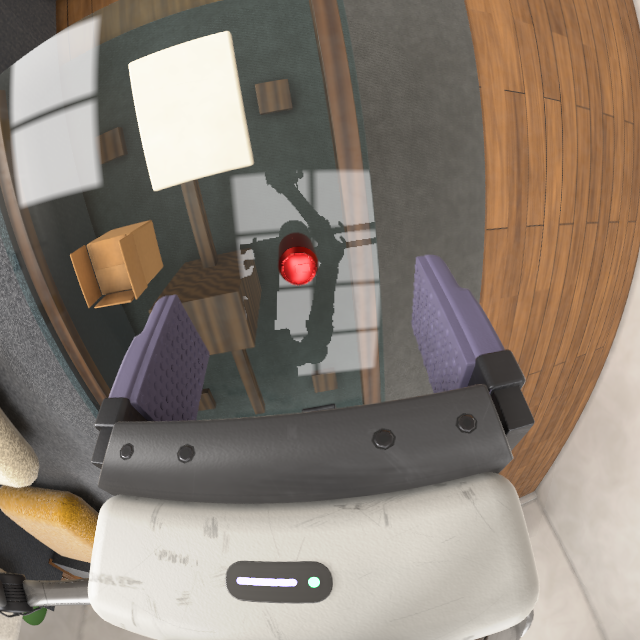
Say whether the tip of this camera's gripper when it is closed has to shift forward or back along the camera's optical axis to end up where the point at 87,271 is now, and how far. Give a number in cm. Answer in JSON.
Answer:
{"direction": "forward", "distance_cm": 31.7}

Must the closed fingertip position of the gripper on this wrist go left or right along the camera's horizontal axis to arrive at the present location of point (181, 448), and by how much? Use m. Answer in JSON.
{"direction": "left", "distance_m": 0.023}

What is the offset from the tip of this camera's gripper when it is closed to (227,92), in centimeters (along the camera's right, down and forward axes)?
(-14.5, -37.3, 29.0)

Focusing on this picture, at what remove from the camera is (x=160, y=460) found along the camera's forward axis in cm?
6.2

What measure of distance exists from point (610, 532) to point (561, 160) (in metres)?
2.83

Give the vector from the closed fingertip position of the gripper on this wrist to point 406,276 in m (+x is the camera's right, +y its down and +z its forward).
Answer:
(0.335, -0.160, 1.038)

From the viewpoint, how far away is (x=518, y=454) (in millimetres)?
2070

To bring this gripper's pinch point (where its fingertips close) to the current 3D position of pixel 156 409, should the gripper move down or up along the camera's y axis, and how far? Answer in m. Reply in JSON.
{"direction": "down", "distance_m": 0.034}

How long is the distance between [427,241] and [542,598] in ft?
11.18

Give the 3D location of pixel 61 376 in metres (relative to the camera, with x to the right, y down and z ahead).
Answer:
(-0.765, 0.167, 0.718)

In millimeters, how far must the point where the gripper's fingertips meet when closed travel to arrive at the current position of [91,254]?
519

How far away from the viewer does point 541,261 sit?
1.22 metres

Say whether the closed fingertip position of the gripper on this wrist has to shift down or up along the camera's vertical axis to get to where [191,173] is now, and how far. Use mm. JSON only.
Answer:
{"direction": "up", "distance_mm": 249}

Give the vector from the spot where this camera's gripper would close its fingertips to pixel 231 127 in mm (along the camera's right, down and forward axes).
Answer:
(-139, -317, 322)

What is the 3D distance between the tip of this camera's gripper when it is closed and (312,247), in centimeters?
41.8

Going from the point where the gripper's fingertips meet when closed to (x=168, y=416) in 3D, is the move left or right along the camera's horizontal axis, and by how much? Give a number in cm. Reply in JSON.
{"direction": "left", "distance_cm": 4.5}

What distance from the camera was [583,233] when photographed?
1.16 metres

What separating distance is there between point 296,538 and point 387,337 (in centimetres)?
128.4

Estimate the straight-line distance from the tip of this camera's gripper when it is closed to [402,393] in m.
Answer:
1.45

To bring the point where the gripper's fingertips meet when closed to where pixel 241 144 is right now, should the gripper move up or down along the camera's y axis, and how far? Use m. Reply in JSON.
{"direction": "up", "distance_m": 0.291}
